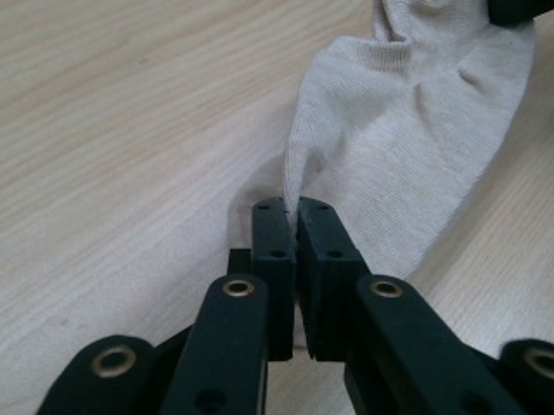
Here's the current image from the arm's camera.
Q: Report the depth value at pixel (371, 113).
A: 16.5 cm.
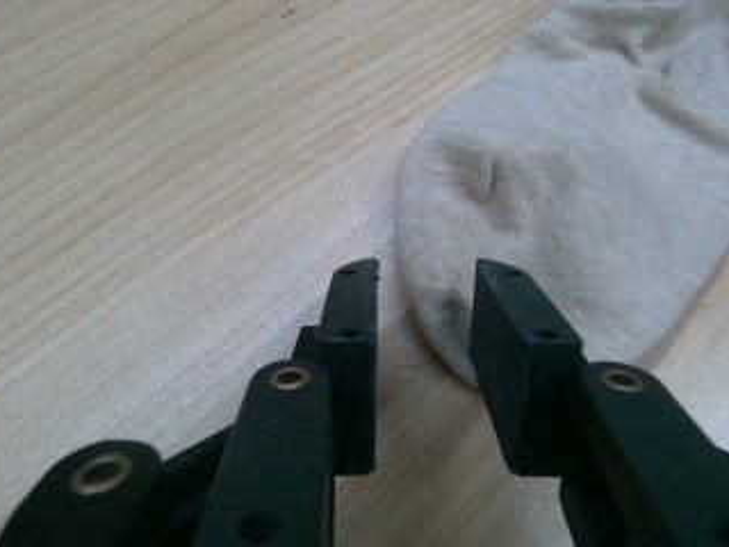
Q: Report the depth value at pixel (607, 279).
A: 9.8 cm.
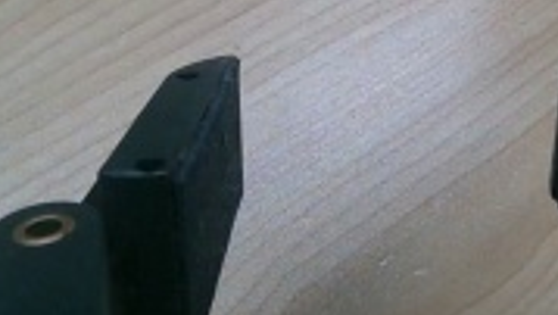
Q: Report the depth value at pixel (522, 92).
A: 15.7 cm.
